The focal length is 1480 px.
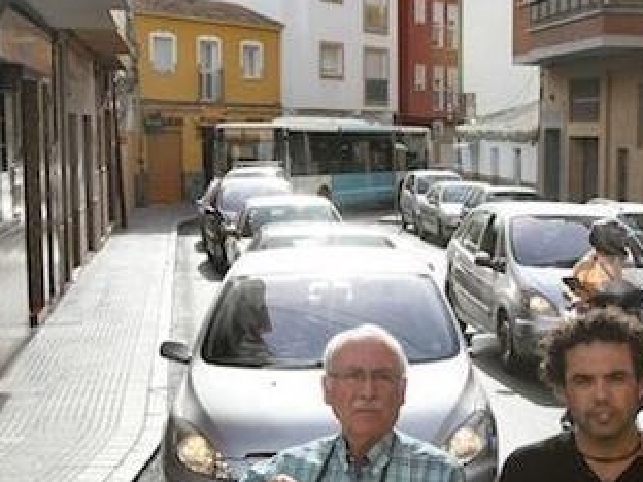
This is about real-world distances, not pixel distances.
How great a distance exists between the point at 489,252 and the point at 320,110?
163 feet

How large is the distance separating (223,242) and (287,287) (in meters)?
17.9

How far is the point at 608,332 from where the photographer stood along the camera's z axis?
3507 millimetres

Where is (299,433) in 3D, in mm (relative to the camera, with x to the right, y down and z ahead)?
(-108, 973, 7521)

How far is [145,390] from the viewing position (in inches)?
530

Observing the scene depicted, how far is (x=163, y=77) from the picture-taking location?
5904 centimetres

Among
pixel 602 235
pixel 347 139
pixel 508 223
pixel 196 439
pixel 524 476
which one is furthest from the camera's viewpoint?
pixel 347 139

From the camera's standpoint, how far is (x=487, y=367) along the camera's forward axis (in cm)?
1519

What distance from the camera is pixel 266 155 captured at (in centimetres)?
4581

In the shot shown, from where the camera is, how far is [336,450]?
3.57m

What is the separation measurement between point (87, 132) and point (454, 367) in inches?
811

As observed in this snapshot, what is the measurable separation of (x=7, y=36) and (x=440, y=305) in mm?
7083

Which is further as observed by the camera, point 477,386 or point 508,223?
point 508,223

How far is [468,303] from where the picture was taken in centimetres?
1715

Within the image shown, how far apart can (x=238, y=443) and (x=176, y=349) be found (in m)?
1.30

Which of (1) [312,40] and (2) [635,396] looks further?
(1) [312,40]

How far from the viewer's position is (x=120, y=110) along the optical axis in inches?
1696

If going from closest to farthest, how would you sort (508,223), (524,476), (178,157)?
(524,476) → (508,223) → (178,157)

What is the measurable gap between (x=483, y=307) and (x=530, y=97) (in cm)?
4026

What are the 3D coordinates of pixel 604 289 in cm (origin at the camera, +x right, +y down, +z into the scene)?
(206, 35, 1066)

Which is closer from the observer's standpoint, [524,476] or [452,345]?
[524,476]

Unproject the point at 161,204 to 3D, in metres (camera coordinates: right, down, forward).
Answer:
(-5.93, -1.32, 57.45)

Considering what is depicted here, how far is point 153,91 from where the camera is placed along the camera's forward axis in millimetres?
58770
